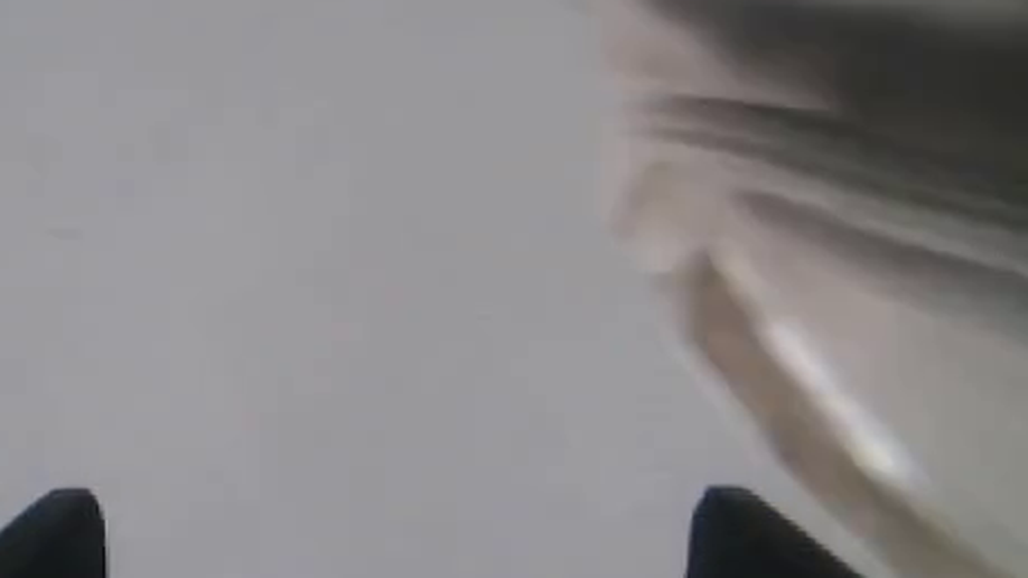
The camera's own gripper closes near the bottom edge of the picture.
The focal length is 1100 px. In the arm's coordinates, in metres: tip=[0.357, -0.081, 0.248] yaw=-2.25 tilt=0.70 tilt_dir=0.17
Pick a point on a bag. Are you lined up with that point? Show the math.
Bag: at (856, 122)
Going straight down, the gripper lands at: (826, 438)
Gap right in the picture ≈ 0.017 m
Gap up in the picture ≈ 0.083 m
Picture right, in the arm's axes = (cos(yaw), sin(yaw)) = (cos(-2.25), sin(-2.25)) = (-0.628, -0.778)
Picture up, in the arm's axes = (-sin(yaw), cos(yaw)) = (0.778, -0.628)
Move = gap right × picture right + gap up × picture up = 0.017 × (-0.628, -0.778) + 0.083 × (0.778, -0.628) = (0.054, -0.065) m
Target = tip + move = (0.357, -0.081) + (0.054, -0.065) = (0.411, -0.146) m
Length of the move = √(0.054² + (-0.065)²) = 0.085 m
Lined up (within 0.02 m)? 0.085 ≥ 0.02, so no
